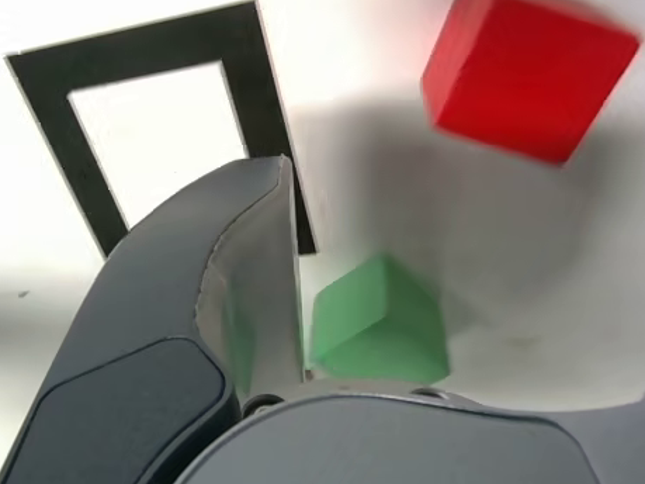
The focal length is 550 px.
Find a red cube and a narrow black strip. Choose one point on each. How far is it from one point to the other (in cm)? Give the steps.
Red cube: pixel (527, 64), depth ≈ 14.3 cm
Narrow black strip: pixel (224, 35), depth ≈ 18.9 cm
Difference in the image plane ≈ 8.7 cm
Depth difference = 18.9 - 14.3 = 4.6 cm
Total distance = sqrt(difference in the image plane^2 + depth difference^2) = sqrt(8.7^2 + 4.6^2) = 9.8 cm
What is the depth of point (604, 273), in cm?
22.6
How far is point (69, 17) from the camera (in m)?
0.19
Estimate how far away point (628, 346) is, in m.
0.25
